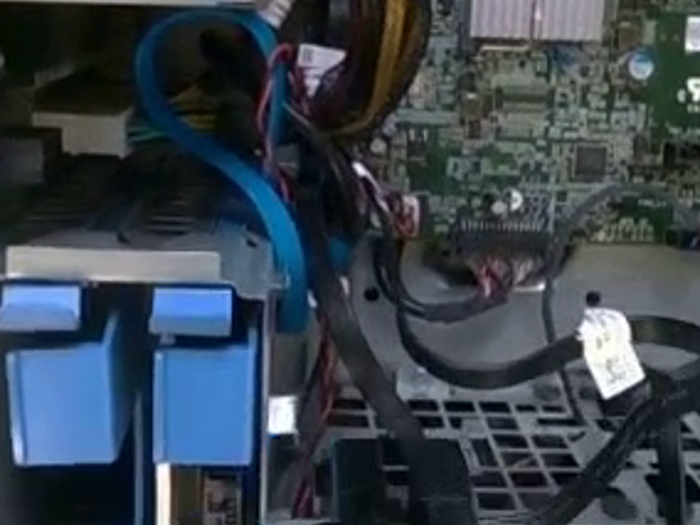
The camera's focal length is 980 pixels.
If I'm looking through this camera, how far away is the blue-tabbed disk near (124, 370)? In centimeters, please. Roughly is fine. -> 21
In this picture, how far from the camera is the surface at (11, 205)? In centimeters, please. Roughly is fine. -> 22
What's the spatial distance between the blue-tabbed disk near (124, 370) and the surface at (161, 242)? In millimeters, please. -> 30
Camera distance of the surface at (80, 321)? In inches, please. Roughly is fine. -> 8
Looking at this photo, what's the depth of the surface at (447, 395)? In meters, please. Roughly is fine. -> 0.36
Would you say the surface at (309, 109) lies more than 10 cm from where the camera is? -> yep
